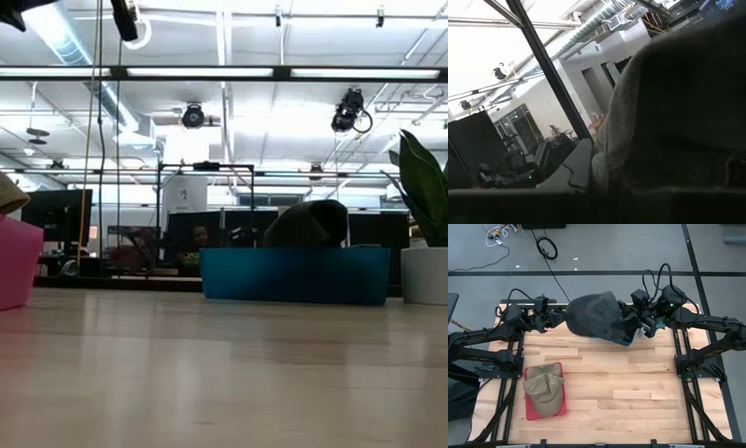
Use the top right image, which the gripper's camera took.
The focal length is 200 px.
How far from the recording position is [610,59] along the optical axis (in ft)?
16.401

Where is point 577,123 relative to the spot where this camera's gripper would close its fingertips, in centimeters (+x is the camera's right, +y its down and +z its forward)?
(-6.7, 2.0, 57.1)

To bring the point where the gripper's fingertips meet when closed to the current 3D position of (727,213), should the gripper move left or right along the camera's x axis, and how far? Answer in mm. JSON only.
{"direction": "right", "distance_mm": 24}

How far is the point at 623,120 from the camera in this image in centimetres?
9.1

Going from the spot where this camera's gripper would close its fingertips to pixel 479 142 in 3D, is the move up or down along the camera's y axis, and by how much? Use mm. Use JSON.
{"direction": "down", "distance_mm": 300}

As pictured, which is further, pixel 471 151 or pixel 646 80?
pixel 471 151

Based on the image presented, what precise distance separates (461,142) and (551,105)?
9.390ft

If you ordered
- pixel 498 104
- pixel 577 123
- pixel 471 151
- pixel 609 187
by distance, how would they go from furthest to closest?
pixel 498 104, pixel 471 151, pixel 577 123, pixel 609 187

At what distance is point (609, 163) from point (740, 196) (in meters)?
0.051

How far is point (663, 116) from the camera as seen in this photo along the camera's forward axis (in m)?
0.092

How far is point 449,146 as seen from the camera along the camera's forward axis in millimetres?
1786

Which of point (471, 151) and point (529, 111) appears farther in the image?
point (529, 111)

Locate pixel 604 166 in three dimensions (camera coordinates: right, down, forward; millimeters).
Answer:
(3, 23, 83)

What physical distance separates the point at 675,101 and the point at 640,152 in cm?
2.7

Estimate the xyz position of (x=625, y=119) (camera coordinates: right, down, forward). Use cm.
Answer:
(1.2, 0.3, 9.1)

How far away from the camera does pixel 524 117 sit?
15.110ft

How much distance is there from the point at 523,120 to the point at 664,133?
15.888 ft

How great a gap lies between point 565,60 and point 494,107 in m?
2.032

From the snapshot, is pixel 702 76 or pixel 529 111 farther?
pixel 529 111

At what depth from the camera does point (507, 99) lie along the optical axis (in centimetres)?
456.4

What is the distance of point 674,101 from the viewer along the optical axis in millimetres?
93

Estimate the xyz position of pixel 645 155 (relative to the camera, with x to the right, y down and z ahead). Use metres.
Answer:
(0.021, 0.019, 0.089)

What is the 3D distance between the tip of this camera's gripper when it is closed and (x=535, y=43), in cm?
63.5

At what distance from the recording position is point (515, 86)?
459.8 centimetres

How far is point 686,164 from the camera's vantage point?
93 mm

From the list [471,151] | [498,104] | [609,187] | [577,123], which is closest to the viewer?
[609,187]

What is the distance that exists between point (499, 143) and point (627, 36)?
159.07 inches
